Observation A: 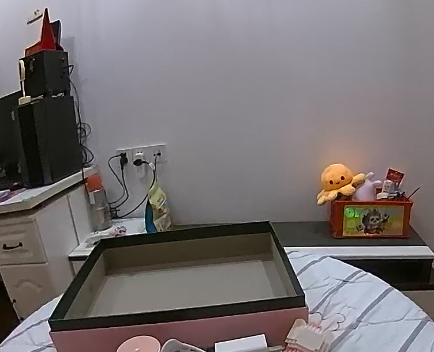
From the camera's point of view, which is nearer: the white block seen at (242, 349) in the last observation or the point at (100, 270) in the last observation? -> white block seen at (242, 349) in the last observation
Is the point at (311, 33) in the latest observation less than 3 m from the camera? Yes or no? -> Yes.
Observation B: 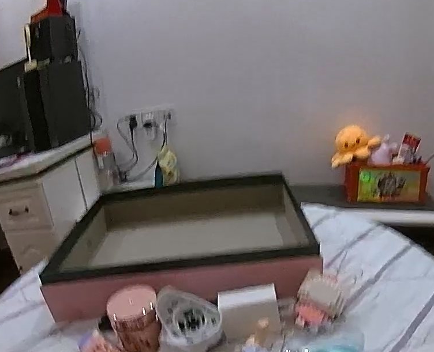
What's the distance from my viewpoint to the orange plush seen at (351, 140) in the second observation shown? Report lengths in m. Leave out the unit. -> 1.30
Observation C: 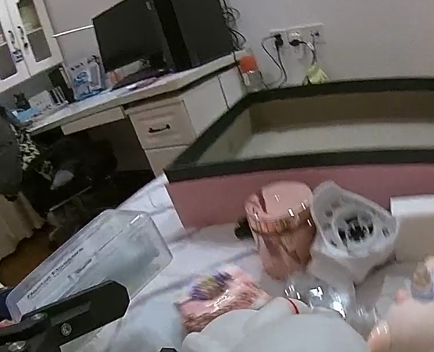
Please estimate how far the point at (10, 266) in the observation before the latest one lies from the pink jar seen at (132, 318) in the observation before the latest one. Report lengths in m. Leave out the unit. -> 2.21
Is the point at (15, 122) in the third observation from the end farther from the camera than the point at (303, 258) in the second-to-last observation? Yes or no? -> Yes.
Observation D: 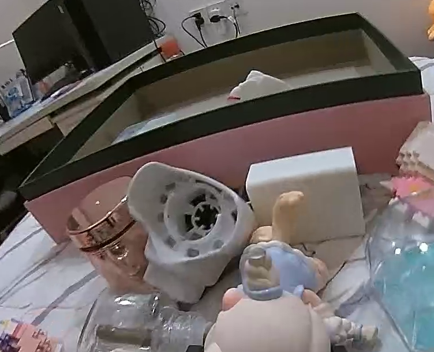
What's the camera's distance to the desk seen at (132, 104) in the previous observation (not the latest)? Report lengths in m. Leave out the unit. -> 1.42
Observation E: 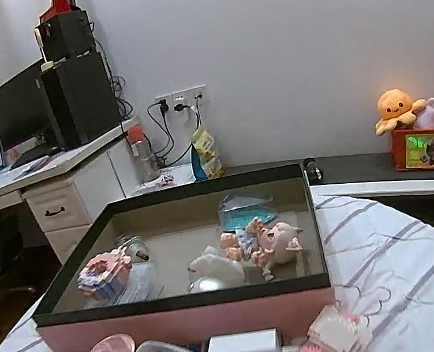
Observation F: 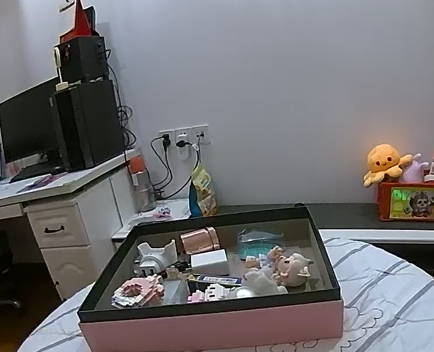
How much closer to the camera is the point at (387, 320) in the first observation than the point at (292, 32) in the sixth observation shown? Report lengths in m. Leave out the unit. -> 1.06
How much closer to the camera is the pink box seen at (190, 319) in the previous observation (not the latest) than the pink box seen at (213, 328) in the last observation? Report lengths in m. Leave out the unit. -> 0.06
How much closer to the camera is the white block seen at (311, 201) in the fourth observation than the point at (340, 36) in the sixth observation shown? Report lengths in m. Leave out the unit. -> 1.20
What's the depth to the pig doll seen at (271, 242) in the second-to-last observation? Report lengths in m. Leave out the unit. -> 0.33
